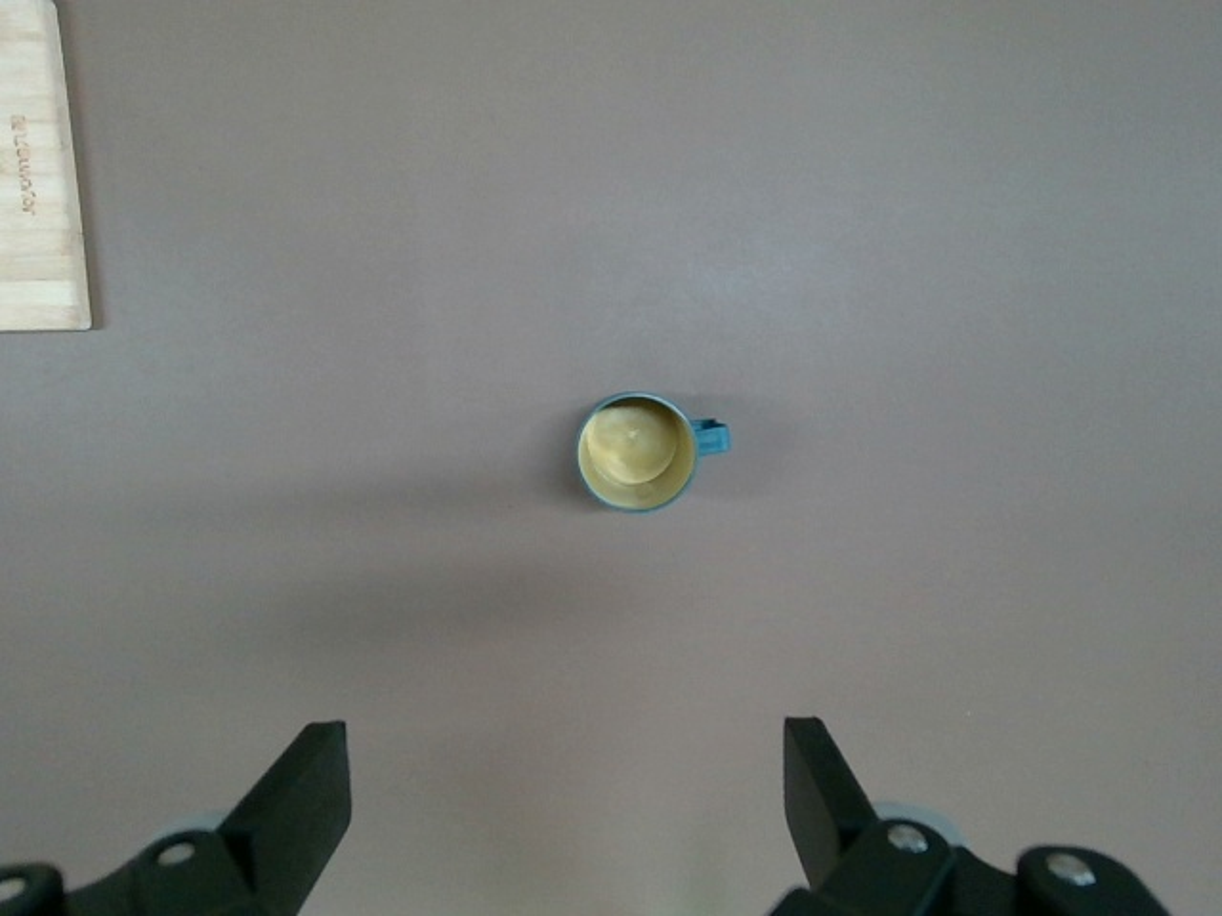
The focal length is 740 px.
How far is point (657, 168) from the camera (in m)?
0.565
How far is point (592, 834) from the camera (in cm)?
63.7
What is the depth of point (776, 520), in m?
0.602
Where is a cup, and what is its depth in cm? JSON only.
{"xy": [642, 449], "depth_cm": 59.0}
